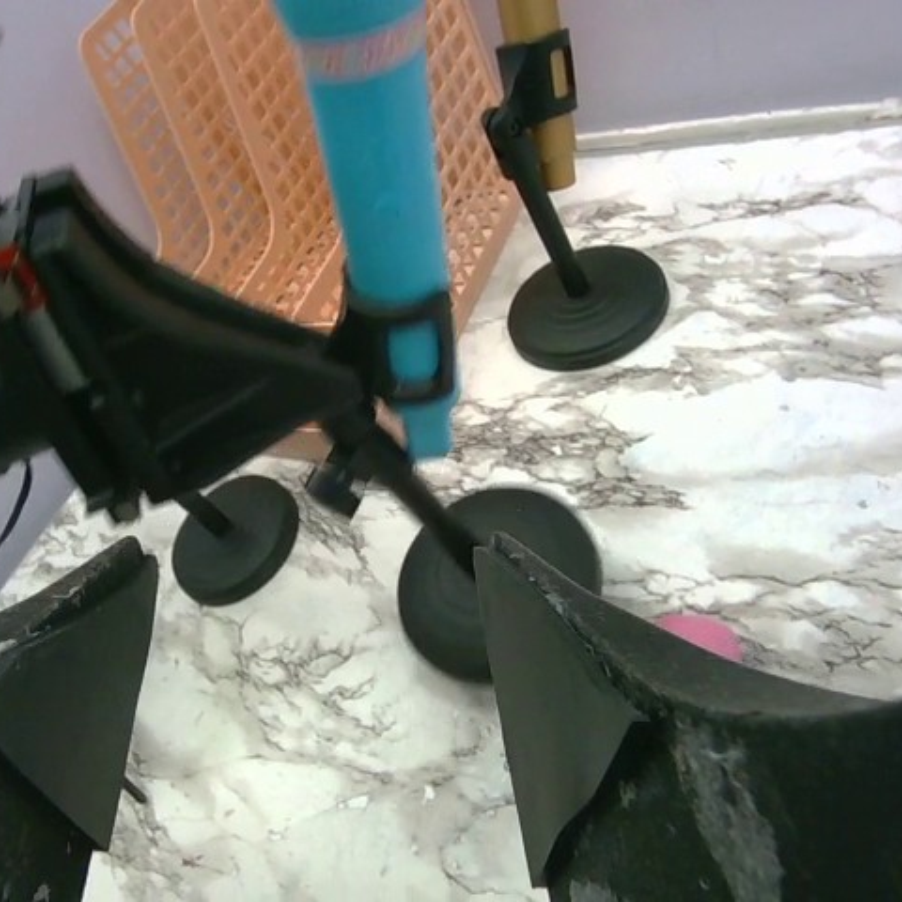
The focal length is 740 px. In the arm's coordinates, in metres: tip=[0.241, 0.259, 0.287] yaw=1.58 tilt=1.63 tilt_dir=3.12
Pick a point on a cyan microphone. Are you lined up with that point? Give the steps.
Cyan microphone: pixel (359, 46)
Spot straight below the gripper: (624, 878)
Error right in the image ≈ 0.039 m, ignoring height (the point only appears left of the landing spot because of the viewpoint)
Error up in the image ≈ 0.107 m
Image right, in the arm's axes = (cos(yaw), sin(yaw)) = (cos(1.58), sin(1.58)) = (-0.009, 1.000)
Image up, in the arm's axes = (-sin(yaw), cos(yaw)) = (-1.000, -0.009)
Move = error right · image right + error up · image up = 0.039 · (-0.009, 1.000) + 0.107 · (-1.000, -0.009) = (-0.107, 0.038) m
Goal = tip + move = (0.241, 0.259) + (-0.107, 0.038) = (0.134, 0.297) m
Length of the move = √((-0.107)² + 0.038²) = 0.114 m
Lined up (within 0.02 m)? 0.114 ≥ 0.02, so no
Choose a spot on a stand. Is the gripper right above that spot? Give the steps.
Stand: pixel (233, 544)
Spot straight below the gripper: (624, 878)
Error right in the image ≈ -0.218 m
Error up in the image ≈ 0.246 m
Image right, in the arm's axes = (cos(yaw), sin(yaw)) = (cos(1.58), sin(1.58)) = (-0.009, 1.000)
Image up, in the arm's axes = (-sin(yaw), cos(yaw)) = (-1.000, -0.009)
Move = error right · image right + error up · image up = -0.218 · (-0.009, 1.000) + 0.246 · (-1.000, -0.009) = (-0.244, -0.220) m
Goal = tip + move = (0.241, 0.259) + (-0.244, -0.220) = (-0.003, 0.039) m
Length of the move = √((-0.244)² + (-0.220)²) = 0.329 m
Lined up (within 0.02 m)? 0.329 ≥ 0.02, so no
